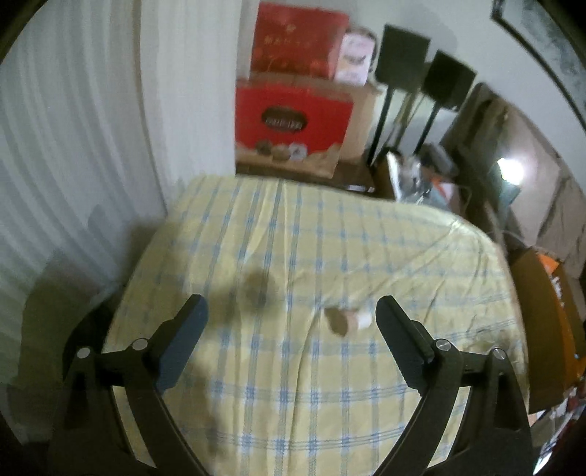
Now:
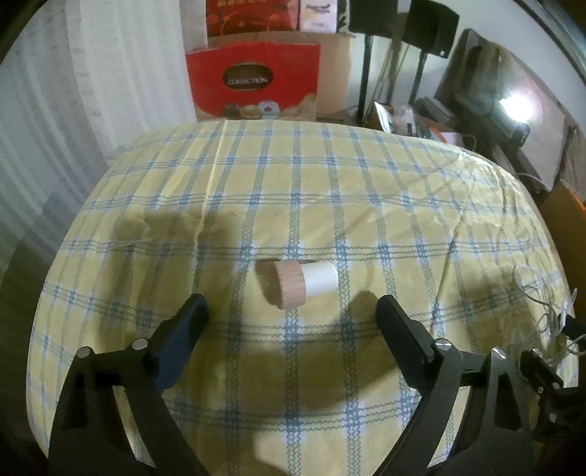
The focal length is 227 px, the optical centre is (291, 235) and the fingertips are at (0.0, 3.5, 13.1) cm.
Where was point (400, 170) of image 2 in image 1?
[408, 246]
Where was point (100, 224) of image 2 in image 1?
[189, 264]
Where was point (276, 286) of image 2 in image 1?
[340, 322]
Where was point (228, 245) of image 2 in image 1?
[306, 298]
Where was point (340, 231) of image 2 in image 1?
[370, 291]
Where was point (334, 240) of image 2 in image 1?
[367, 296]
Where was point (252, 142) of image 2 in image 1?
[309, 212]
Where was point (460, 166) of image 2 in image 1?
[450, 238]
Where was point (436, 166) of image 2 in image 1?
[432, 241]
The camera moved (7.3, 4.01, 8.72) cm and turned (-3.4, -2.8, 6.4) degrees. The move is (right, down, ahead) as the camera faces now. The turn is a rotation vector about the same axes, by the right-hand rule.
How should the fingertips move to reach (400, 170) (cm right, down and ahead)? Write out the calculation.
Same point in image 1: (408, 246)
Lens distortion: too large to triangulate
Depth by eye ≈ 18.7 cm
Right of the camera ≈ 10.2 cm
Down from the camera ≈ -6.1 cm
From the fingertips = (right, down, depth) - fingertips = (10.2, -6.1, 18.7) - (0.0, 3.5, 13.1) = (10.2, -9.6, 5.6) cm
Would closing now pinch that exact spot? no
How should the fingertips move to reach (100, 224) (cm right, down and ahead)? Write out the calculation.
Same point in image 1: (189, 264)
Lens distortion: too large to triangulate
Depth by eye ≈ 14.6 cm
Right of the camera ≈ -16.8 cm
Down from the camera ≈ -1.0 cm
From the fingertips = (right, down, depth) - fingertips = (-16.8, -1.0, 14.6) - (0.0, 3.5, 13.1) = (-16.8, -4.5, 1.5) cm
Would closing now pinch that exact spot? no
